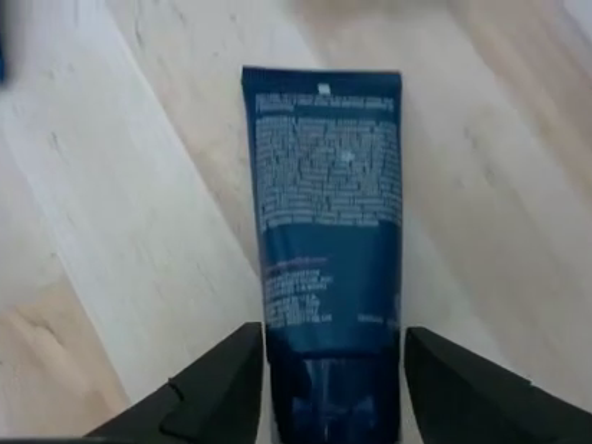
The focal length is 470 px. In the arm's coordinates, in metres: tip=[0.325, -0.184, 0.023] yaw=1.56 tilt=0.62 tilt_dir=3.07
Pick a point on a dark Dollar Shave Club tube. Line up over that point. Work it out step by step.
Dark Dollar Shave Club tube: at (322, 114)
Going straight down, the gripper lands at: (335, 344)
Error right in the picture ≈ -0.003 m
Error up in the picture ≈ 0.057 m
Picture right, in the arm's axes = (cos(yaw), sin(yaw)) = (cos(1.56), sin(1.56)) = (0.011, 1.000)
Picture up, in the arm's axes = (-sin(yaw), cos(yaw)) = (-1.000, 0.011)
Move = error right * picture right + error up * picture up = -0.003 * (0.011, 1.000) + 0.057 * (-1.000, 0.011) = (-0.057, -0.002) m
Target = tip + move = (0.325, -0.184) + (-0.057, -0.002) = (0.268, -0.186) m
Length of the move = sqrt((-0.057)^2 + (-0.002)^2) = 0.057 m
Already lined up (within 0.02 m)? 0.057 >= 0.02, so no
